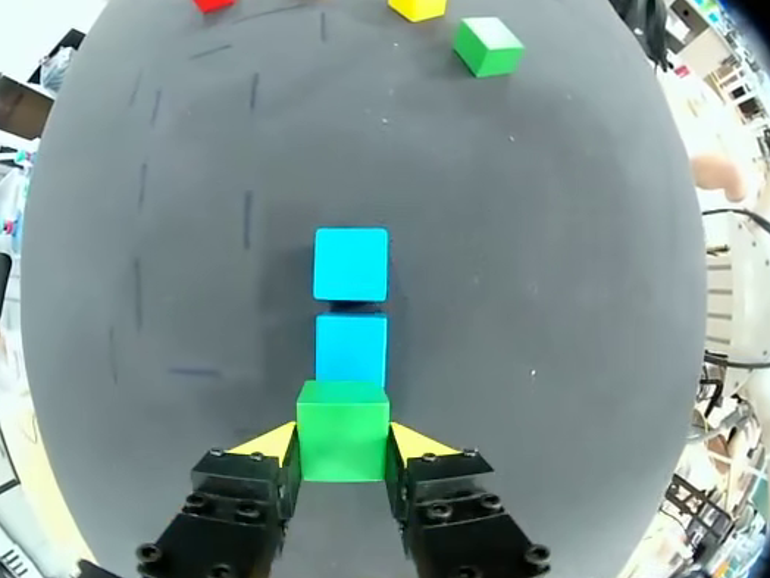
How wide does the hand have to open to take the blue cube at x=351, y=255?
approximately 30mm
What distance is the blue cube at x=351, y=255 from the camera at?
approximately 125mm
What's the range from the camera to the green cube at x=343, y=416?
approximately 95mm
